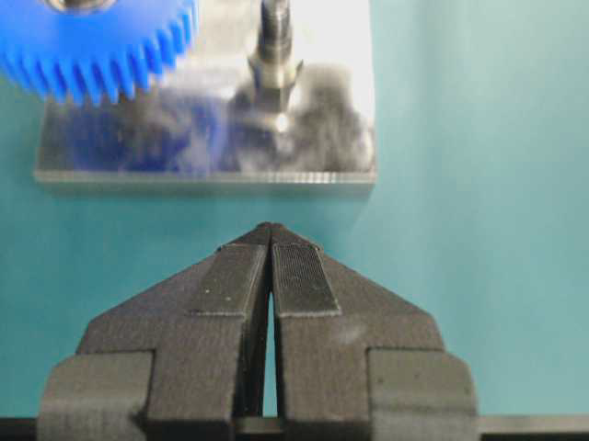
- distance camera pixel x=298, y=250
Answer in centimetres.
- Approximately 12.8cm.
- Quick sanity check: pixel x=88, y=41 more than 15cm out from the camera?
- Yes
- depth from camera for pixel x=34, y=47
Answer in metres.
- It's 0.193m away.
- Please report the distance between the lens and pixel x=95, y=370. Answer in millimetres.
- I'd say 76mm.
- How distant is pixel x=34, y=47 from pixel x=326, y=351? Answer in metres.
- About 0.162m, straight-line.
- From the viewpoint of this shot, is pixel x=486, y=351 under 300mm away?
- Yes
